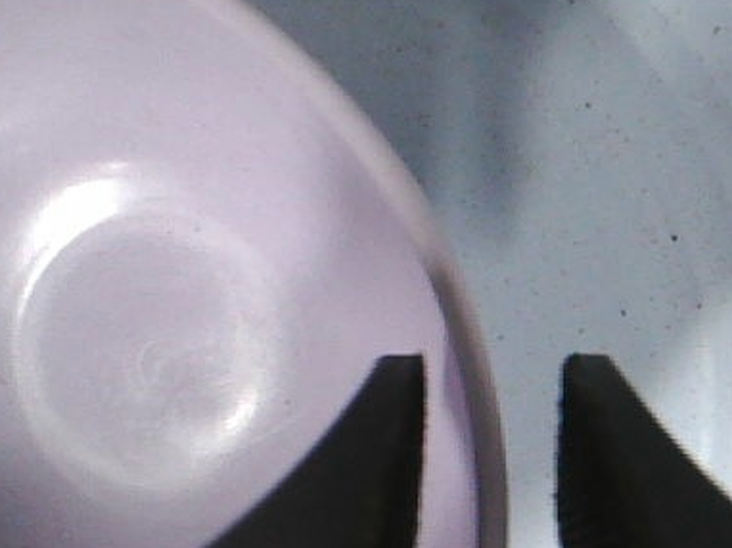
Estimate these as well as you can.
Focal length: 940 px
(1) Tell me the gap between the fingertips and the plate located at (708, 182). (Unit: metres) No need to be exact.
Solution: The fingertips are 0.05 m from the plate located at (708, 182).
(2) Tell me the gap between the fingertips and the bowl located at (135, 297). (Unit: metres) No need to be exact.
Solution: The fingertips are 0.08 m from the bowl located at (135, 297).
